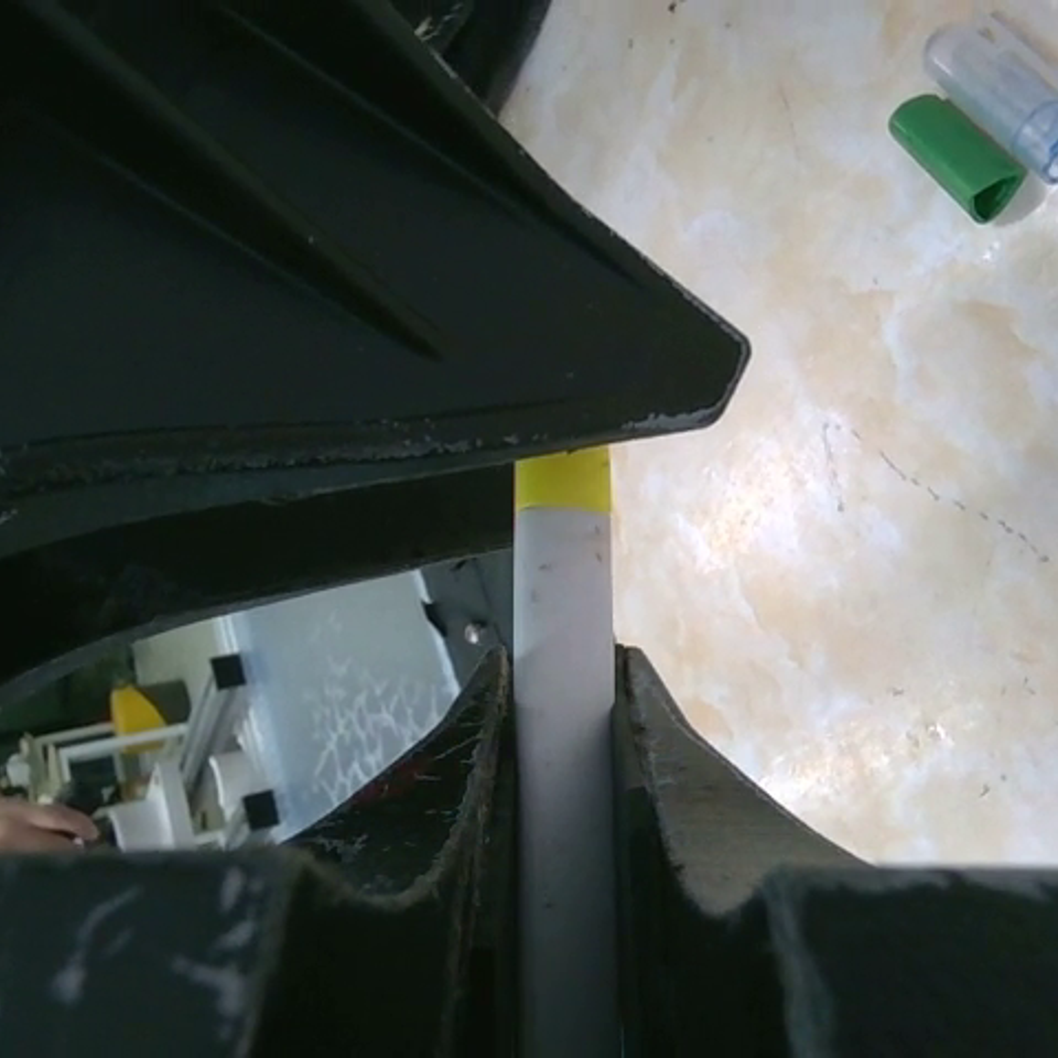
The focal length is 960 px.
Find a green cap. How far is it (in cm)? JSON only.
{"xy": [953, 148], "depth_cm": 19.6}
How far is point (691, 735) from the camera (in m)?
0.11
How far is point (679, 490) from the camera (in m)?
0.30
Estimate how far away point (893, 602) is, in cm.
23.6
